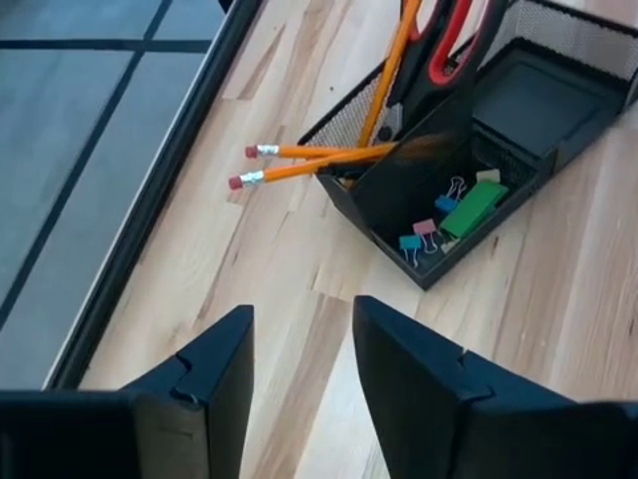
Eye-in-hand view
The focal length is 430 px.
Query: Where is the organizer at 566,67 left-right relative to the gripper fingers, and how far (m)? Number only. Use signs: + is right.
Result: +0.221
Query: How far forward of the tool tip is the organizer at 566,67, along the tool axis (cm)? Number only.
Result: 26.1
